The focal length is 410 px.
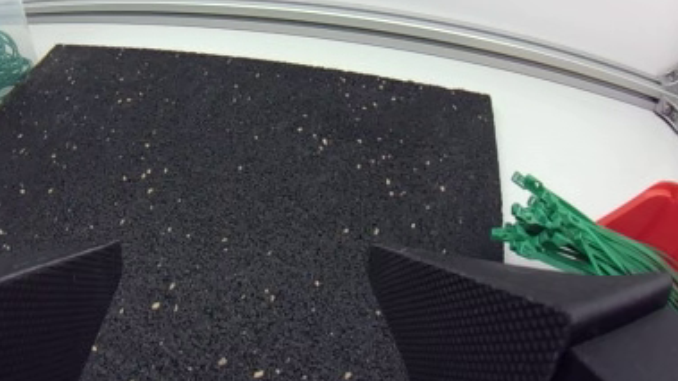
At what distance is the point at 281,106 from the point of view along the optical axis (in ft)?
1.333

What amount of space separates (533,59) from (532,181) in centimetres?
29.7

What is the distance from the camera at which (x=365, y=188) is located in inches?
13.80

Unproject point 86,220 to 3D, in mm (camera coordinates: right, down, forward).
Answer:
(-216, 31, 304)

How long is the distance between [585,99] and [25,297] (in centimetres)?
59.9

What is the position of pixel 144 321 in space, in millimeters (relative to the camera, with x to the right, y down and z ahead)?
(-136, 99, 261)

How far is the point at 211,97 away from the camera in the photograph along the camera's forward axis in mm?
409

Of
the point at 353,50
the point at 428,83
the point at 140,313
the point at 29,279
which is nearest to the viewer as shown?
the point at 29,279

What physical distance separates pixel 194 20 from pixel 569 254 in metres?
0.535

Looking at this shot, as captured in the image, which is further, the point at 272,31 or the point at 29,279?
the point at 272,31

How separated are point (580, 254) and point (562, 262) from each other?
0.68 inches

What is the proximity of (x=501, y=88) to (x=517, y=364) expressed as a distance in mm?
478

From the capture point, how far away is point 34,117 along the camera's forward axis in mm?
376

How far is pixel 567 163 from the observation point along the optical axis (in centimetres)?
40.2

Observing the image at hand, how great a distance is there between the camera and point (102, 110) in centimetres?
38.8

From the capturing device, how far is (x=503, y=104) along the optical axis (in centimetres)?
45.3

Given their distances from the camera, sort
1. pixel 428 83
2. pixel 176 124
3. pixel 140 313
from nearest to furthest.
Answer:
pixel 140 313 < pixel 176 124 < pixel 428 83

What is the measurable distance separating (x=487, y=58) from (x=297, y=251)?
365 millimetres

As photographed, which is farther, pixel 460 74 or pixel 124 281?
pixel 460 74

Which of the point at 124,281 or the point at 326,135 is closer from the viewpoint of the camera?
the point at 124,281

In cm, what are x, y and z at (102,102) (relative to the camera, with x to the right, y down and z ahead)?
(-26.4, -9.7, 39.6)

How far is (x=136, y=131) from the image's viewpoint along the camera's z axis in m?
0.372

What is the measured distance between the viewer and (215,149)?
36.6cm
